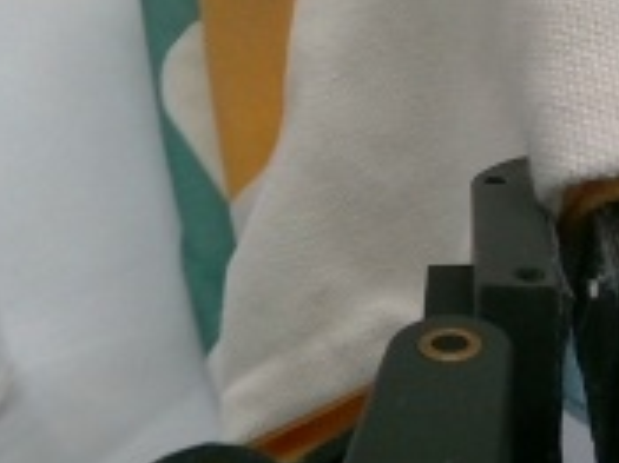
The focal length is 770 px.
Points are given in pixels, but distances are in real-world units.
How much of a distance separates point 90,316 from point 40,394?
2.4cm

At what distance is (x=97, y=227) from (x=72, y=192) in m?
0.02

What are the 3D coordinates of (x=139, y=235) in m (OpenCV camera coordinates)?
(-0.046, 0.001, 0.234)

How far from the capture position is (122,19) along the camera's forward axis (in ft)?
1.03

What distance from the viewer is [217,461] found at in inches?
2.53

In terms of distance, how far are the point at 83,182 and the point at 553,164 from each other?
18.0cm

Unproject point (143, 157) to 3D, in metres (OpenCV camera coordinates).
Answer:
(-0.050, -0.024, 0.258)

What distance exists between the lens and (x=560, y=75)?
100 millimetres

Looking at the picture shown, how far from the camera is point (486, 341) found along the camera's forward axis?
0.07 meters

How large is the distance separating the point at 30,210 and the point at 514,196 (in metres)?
0.17

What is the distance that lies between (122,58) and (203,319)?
12.7 cm

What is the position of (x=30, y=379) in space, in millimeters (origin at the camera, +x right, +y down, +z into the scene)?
(-64, 35, 199)

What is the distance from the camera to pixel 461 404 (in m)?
0.06

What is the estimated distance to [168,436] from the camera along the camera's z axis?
0.19 meters

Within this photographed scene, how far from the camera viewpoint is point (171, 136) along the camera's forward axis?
9.80 inches

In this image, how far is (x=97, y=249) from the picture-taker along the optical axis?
23.0 cm

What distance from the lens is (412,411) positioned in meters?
0.06
